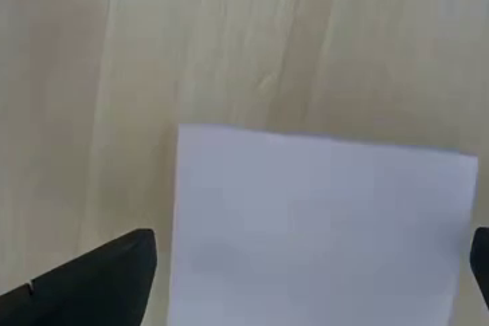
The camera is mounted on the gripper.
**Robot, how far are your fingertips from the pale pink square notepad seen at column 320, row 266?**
About 4 mm.

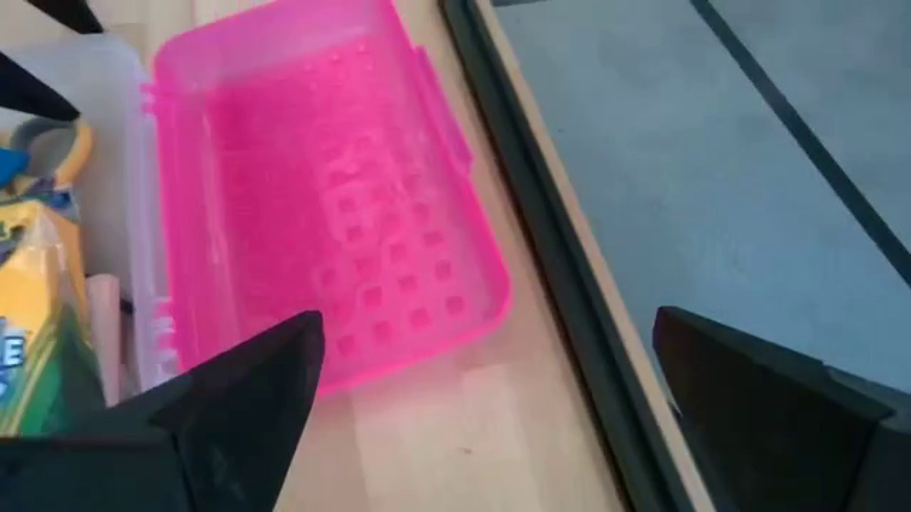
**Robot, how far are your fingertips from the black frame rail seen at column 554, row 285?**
About 111 mm.

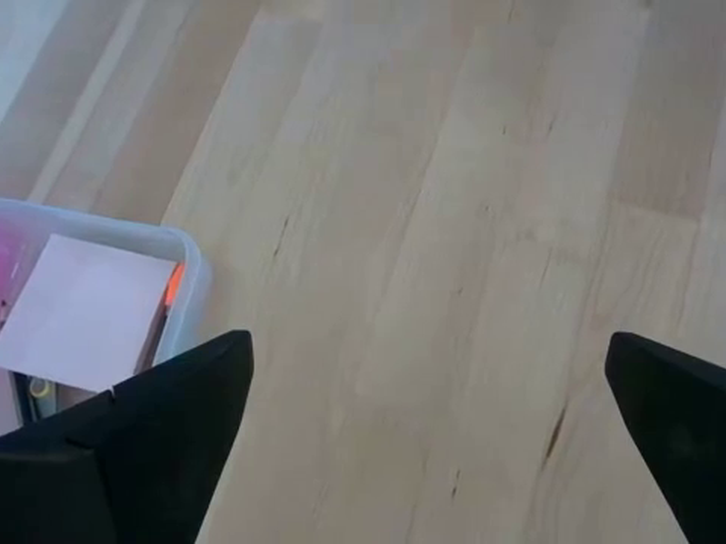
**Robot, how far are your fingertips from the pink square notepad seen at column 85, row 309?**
About 228 mm.

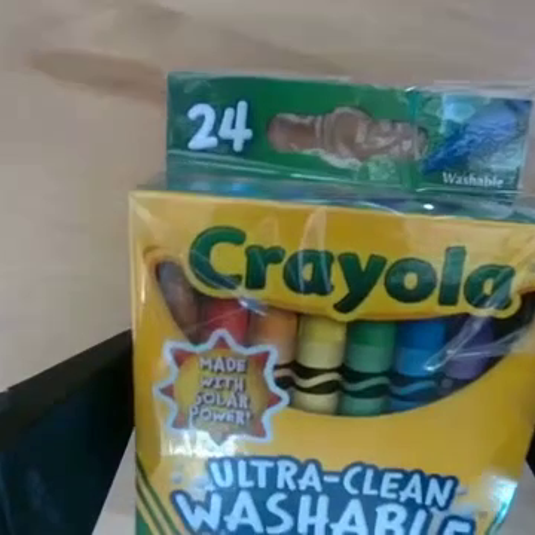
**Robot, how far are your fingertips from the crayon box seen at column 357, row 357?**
About 34 mm.

